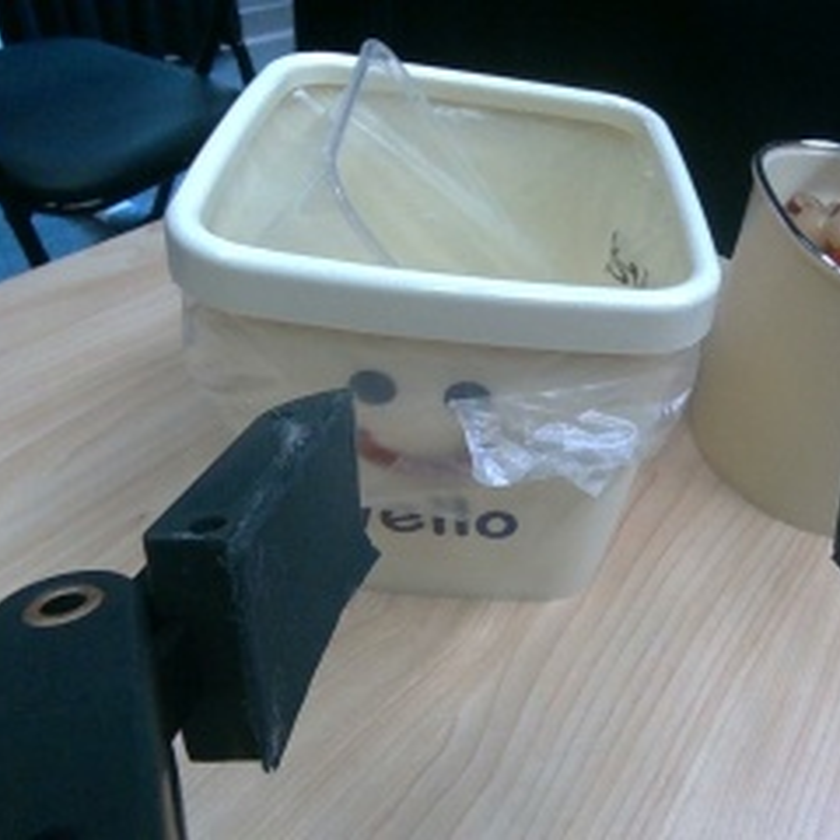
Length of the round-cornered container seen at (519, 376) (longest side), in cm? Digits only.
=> 20.7
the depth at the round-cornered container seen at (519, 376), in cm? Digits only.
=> 21.5
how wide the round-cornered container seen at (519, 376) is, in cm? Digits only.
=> 14.2
